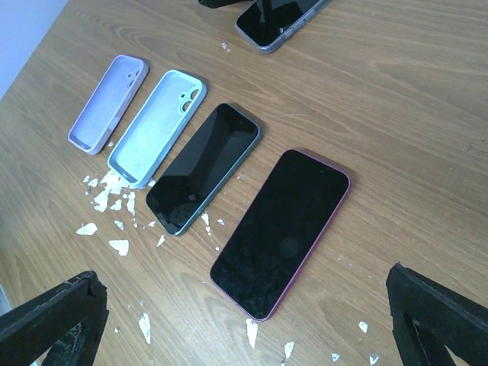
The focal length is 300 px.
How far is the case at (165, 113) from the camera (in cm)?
37.2
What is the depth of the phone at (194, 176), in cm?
32.2
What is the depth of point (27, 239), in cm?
42.6
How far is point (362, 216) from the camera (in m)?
0.246
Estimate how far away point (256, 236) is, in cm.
27.1
